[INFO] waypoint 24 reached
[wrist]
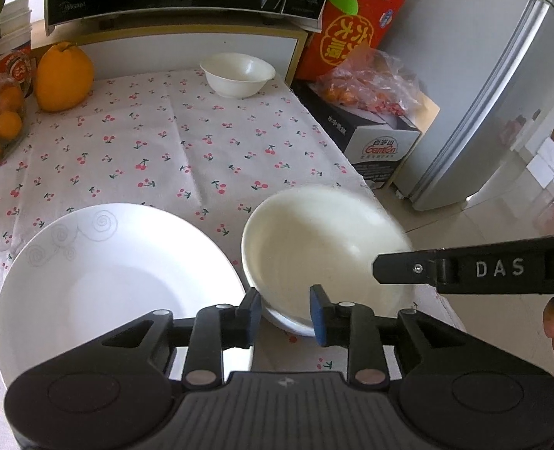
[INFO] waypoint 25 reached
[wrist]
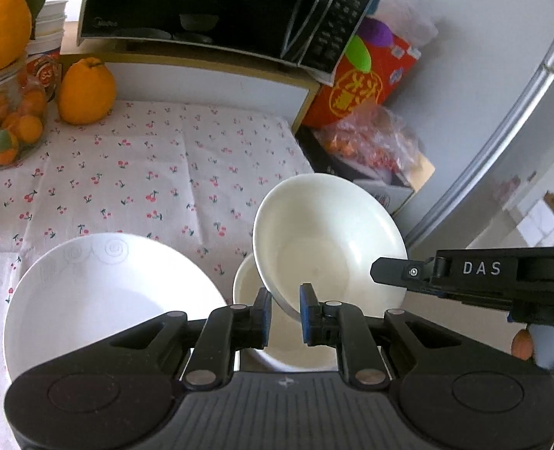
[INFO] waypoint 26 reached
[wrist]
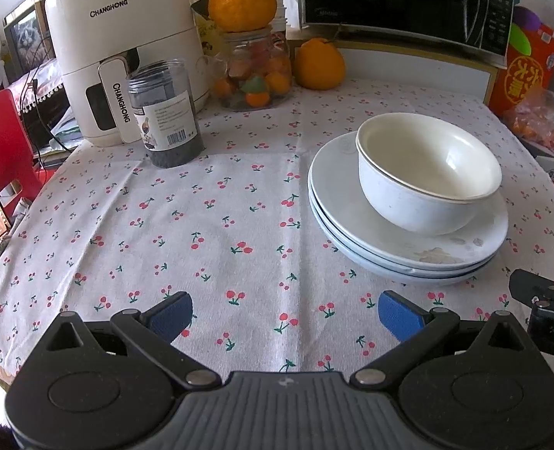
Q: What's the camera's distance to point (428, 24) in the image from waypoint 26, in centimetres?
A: About 40.4 cm.
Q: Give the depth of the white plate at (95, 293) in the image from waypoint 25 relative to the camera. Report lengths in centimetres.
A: About 20.6 cm.
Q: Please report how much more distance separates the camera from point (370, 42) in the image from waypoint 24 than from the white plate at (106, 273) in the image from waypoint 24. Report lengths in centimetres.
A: About 45.8 cm.
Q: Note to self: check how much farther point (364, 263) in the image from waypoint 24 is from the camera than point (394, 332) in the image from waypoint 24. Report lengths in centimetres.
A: About 12.3 cm.
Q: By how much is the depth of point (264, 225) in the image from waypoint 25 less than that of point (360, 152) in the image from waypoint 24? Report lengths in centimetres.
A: 49.9 cm.
